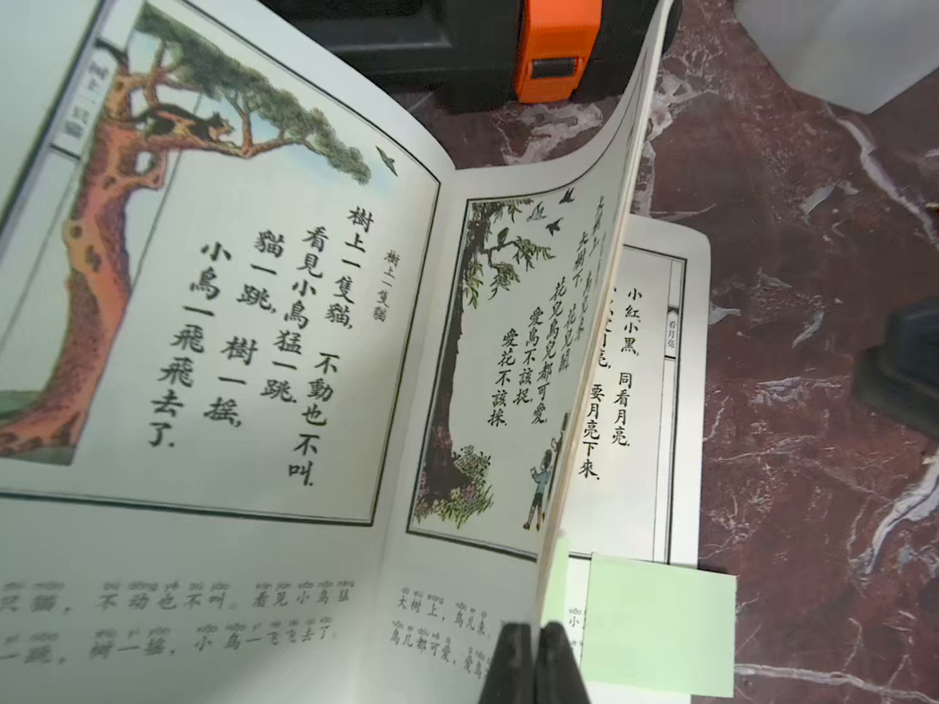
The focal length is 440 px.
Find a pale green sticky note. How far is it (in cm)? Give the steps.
Position in the image: (659, 622)
Edge pixels: (585, 618), (733, 634)
Apparent size = √((733 − 585)² + (634 − 618)²) = 149 px
Actual size ≈ 7.5 cm
Depth = focal length × actual size / apparent size = 440 × 7.5 / 149 = 22.1 cm
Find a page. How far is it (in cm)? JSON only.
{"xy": [533, 221], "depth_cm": 20.5}
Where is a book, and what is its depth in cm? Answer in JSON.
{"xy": [289, 363], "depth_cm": 16.6}
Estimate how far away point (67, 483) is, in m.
0.12
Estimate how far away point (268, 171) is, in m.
0.16
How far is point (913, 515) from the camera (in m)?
0.25
